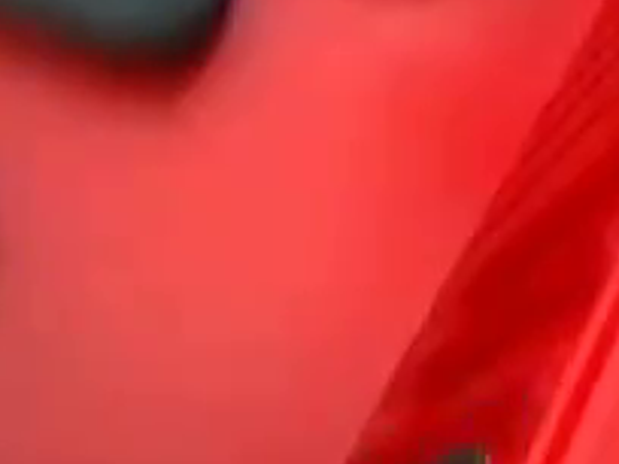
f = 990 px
Query: From the spot at pixel 213,319, how far is the spot at pixel 186,162?
(1) 12cm
(2) 6cm
Result: 2
Query: From the spot at pixel 386,19, how far is the spot at pixel 268,365?
(1) 27cm
(2) 15cm
(3) 8cm
Result: 2
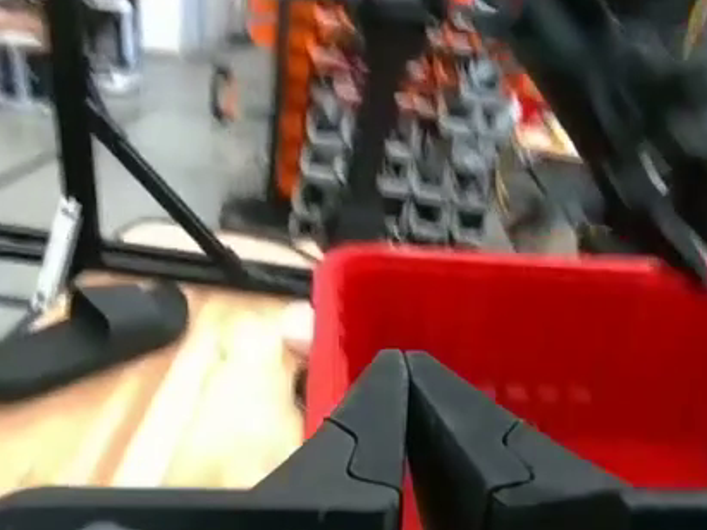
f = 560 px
Query: From the spot at pixel 563,6, how far is the spot at pixel 468,417?
(1) 33cm
(2) 17cm
(3) 23cm
Result: 1
Query: From the spot at pixel 496,329, how far is the spot at pixel 320,18?
(1) 214cm
(2) 67cm
(3) 146cm
(4) 99cm
Result: 1
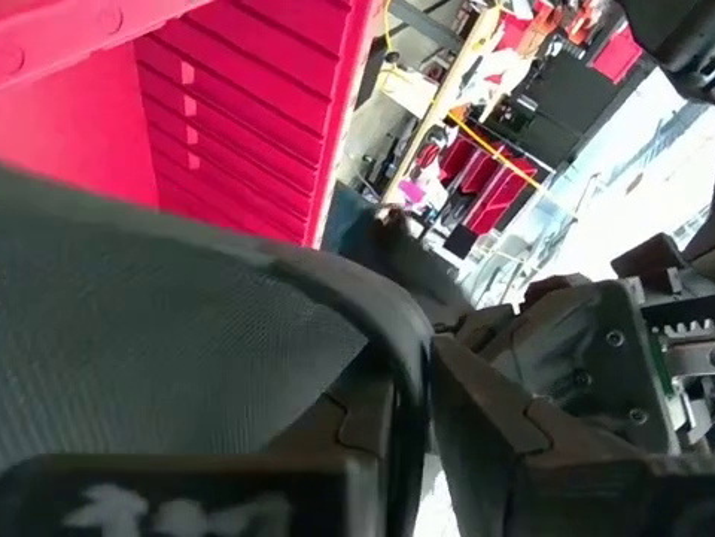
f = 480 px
Query: From the spot at pixel 246,439, how far is the spot at pixel 32,351?
(1) 3cm
(2) 5cm
Result: 2
Query: From the spot at pixel 148,325, how far is the spot at pixel 97,38?
(1) 16cm
(2) 5cm
(3) 29cm
(4) 9cm
Result: 4
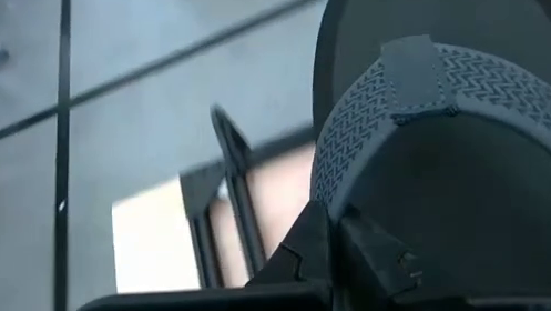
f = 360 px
Query: From the spot at pixel 98,3, how far is the spot at pixel 140,36?
(1) 76cm
(2) 153cm
(3) 38cm
(4) 308cm
Result: 3
Query: From the spot at pixel 221,34, how far is the spot at pixel 78,73?
(1) 118cm
(2) 68cm
(3) 207cm
Result: 2
